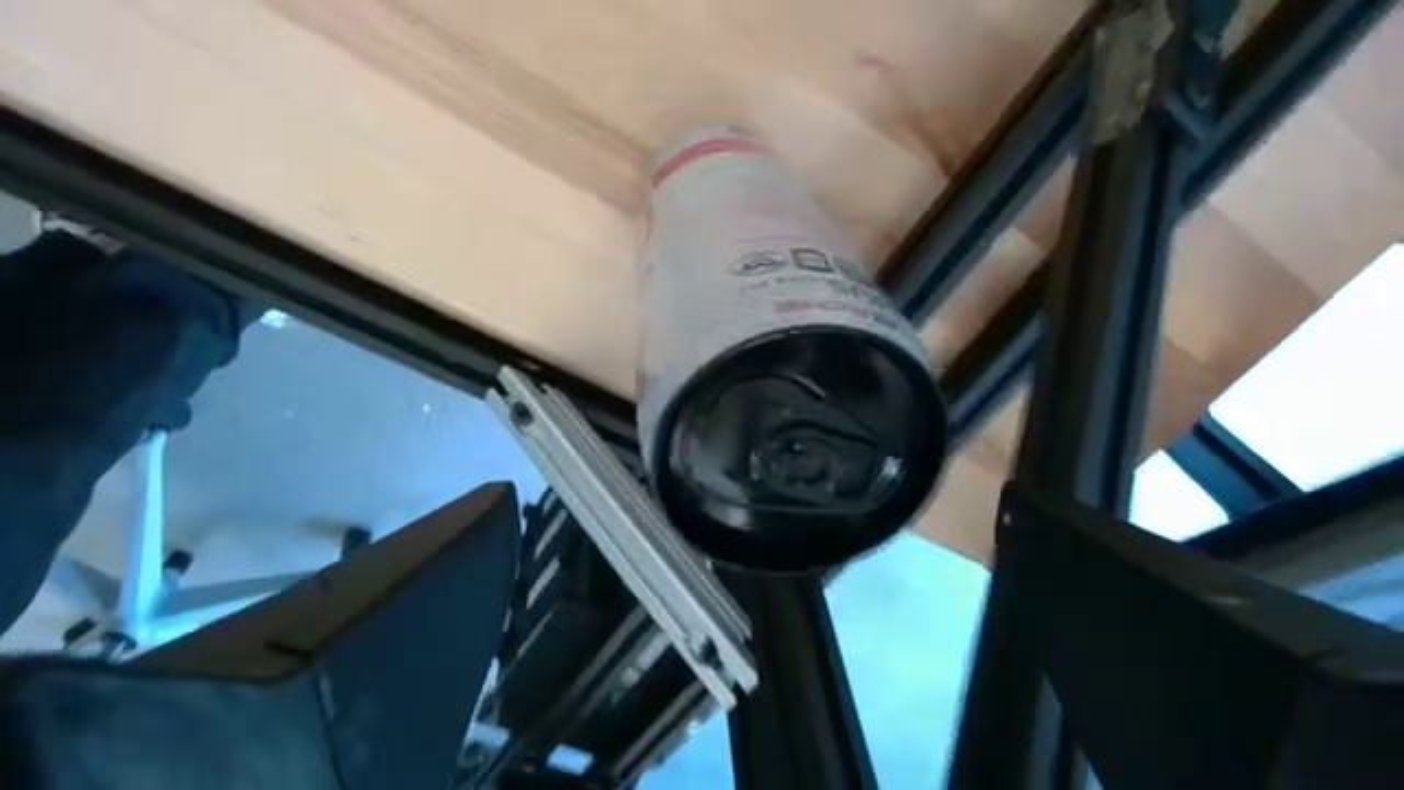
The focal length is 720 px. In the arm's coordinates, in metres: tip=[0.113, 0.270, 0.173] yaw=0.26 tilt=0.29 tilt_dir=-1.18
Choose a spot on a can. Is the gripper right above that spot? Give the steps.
Can: at (793, 407)
Going straight down, the gripper lands at: (754, 431)
Offset right in the picture ≈ 0.007 m
Offset up in the picture ≈ 0.003 m
Picture right, in the arm's axes = (cos(yaw), sin(yaw)) = (cos(0.26), sin(0.26)) = (0.966, 0.257)
Picture up, in the arm's axes = (-sin(yaw), cos(yaw)) = (-0.257, 0.966)
Move = offset right × picture right + offset up × picture up = 0.007 × (0.966, 0.257) + 0.003 × (-0.257, 0.966) = (0.006, 0.005) m
Goal = tip + move = (0.113, 0.270) + (0.006, 0.005) = (0.119, 0.275) m
Length of the move = √(0.006² + 0.005²) = 0.008 m
Lined up (within 0.02 m)? 0.008 < 0.02, so yes
